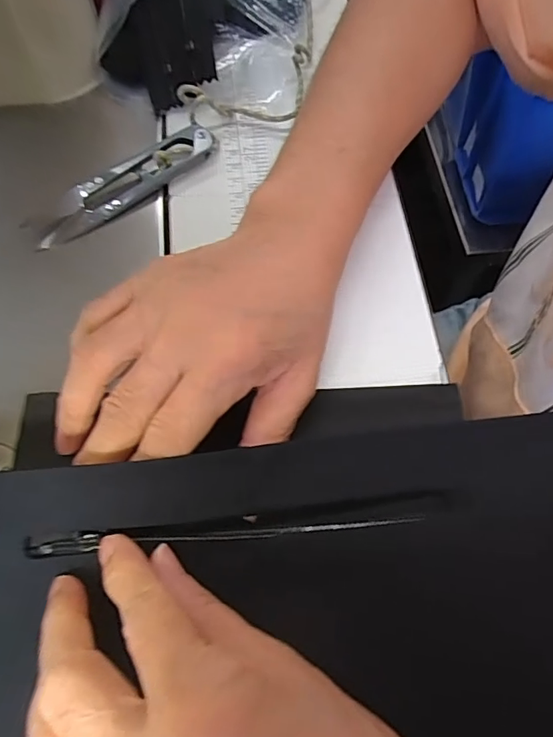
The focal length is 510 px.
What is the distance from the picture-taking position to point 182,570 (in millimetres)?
179

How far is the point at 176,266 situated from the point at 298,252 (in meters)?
0.048

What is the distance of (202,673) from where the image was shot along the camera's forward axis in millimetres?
130

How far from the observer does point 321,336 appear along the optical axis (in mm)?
204

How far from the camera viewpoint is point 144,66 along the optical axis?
0.946 ft

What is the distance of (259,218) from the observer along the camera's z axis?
0.708 feet

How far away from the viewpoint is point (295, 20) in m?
0.306

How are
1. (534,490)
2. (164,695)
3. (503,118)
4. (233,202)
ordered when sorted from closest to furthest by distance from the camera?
1. (164,695)
2. (534,490)
3. (233,202)
4. (503,118)

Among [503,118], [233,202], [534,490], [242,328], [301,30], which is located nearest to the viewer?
[242,328]

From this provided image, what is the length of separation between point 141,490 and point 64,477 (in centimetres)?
2.7

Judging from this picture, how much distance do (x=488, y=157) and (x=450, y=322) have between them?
21.4 cm

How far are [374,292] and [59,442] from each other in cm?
17.5

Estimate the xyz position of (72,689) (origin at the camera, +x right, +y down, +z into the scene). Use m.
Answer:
(-0.055, 0.086, 0.139)

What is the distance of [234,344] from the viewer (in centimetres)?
17.0

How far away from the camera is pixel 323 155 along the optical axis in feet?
0.739

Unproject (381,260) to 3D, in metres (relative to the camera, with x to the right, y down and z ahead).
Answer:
(0.058, -0.059, 0.275)

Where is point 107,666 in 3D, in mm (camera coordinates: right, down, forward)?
(-48, 86, 149)

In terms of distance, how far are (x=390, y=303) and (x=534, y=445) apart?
0.114 meters

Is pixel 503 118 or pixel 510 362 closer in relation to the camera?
pixel 510 362

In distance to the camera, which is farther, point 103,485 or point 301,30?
point 301,30

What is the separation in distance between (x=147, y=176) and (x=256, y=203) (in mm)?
74

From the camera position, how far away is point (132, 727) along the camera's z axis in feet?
0.429
